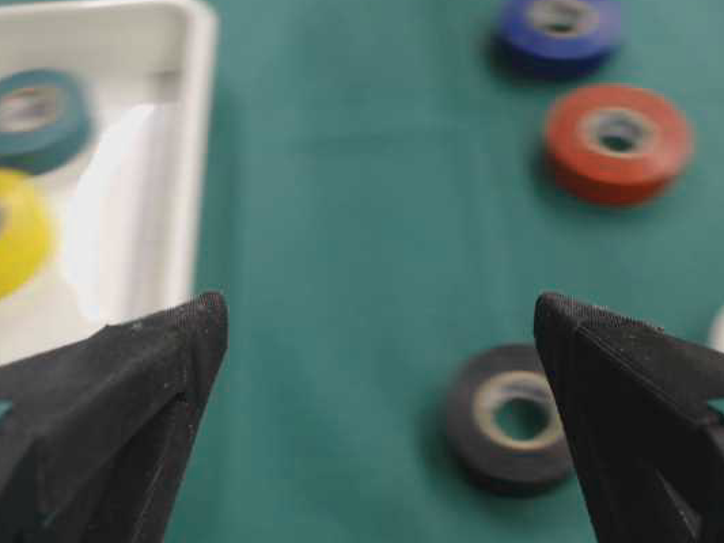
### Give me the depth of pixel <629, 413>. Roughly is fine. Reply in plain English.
The distance from the camera to pixel <629, 413> is 12 cm.

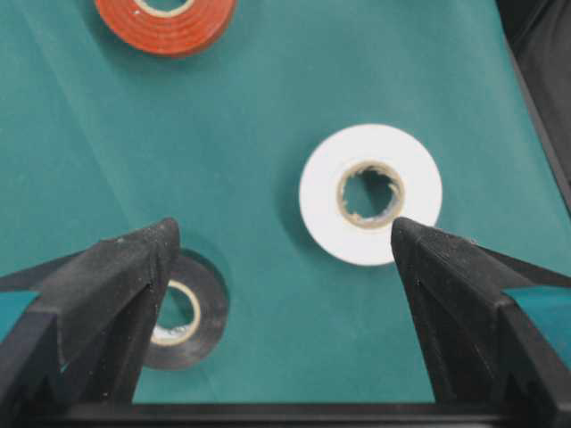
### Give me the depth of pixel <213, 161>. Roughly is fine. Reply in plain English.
The distance from the camera to pixel <213, 161> is 33 cm.

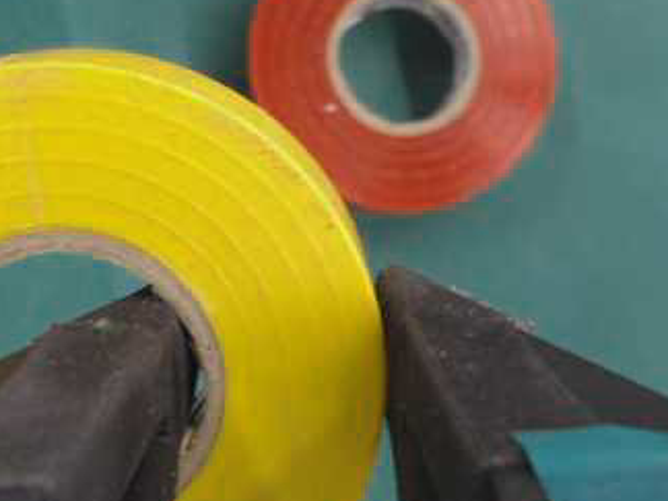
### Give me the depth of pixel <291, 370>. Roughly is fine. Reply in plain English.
The distance from the camera to pixel <291, 370> is 15 cm.

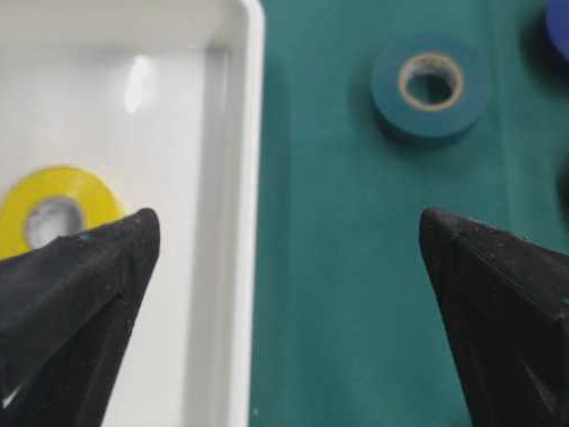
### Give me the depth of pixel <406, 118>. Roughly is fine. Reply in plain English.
The distance from the camera to pixel <406, 118> is 43 cm.

